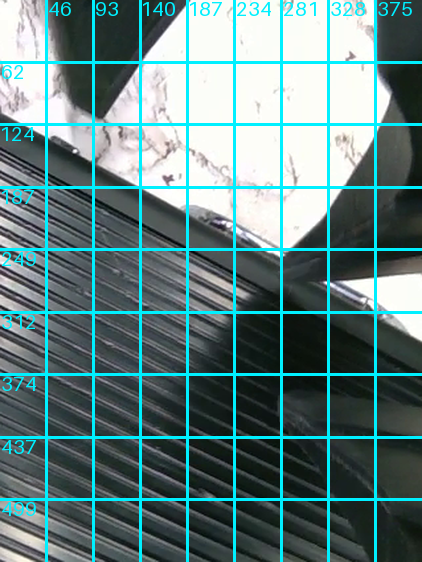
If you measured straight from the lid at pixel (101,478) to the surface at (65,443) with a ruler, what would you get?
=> The 3D distance between the lid at pixel (101,478) and the surface at (65,443) comes to 1.3 cm.
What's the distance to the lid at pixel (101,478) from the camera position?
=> In camera coordinates, the lid at pixel (101,478) has a depth of 12.8 cm.
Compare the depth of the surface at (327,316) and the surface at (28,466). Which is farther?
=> Of the surface at (327,316) and the surface at (28,466), the more remote from the camera is the surface at (327,316).
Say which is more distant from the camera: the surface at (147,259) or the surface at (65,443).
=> In this photo, of the surface at (147,259) and the surface at (65,443), the more distant one is the surface at (147,259).
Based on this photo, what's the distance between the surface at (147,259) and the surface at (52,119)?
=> The direct distance between the surface at (147,259) and the surface at (52,119) works out to 11.7 cm.
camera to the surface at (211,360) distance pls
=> From where the picture was taken, the surface at (211,360) is about 14.8 cm away.
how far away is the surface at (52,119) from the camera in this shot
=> The distance from the camera to the surface at (52,119) comes out to 23.6 cm.
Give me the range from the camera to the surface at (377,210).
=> The range from the camera to the surface at (377,210) is 7.7 cm.
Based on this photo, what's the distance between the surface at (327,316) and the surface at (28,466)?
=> The surface at (28,466) lies at a distance from the surface at (327,316) of about 9.7 cm.
